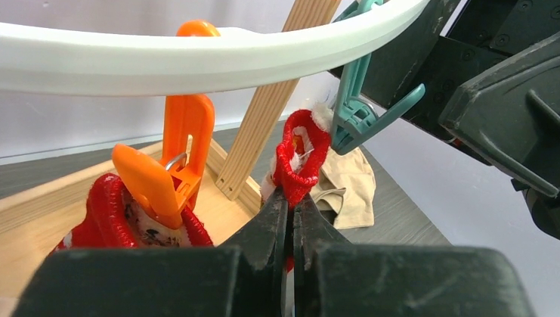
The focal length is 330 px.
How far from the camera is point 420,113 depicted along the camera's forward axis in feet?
0.57

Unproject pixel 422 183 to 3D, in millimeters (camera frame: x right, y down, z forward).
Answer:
(367, 64, 826)

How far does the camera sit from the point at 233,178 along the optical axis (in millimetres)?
570

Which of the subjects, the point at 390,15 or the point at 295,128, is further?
the point at 295,128

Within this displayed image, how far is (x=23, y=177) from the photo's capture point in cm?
48.4

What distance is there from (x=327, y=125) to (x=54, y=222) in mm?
467

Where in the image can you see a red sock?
(299, 153)

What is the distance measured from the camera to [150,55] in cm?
6.7

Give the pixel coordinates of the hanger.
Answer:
(201, 55)

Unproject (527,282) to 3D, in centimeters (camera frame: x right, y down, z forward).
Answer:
(54.4, 27.2, 68.7)

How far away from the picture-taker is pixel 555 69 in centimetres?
10.7

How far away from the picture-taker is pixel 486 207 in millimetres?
723

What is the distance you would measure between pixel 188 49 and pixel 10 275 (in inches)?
18.24

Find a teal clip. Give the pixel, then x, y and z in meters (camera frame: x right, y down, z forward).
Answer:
[361,116], at (0.031, -0.016, 0.122)

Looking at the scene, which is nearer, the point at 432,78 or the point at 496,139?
the point at 496,139

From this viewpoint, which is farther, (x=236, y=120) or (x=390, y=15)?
(x=236, y=120)

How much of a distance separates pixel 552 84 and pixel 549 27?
2.12 inches

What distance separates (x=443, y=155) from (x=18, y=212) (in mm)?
808

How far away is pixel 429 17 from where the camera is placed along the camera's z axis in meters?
0.16

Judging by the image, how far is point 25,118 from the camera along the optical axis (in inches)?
18.78
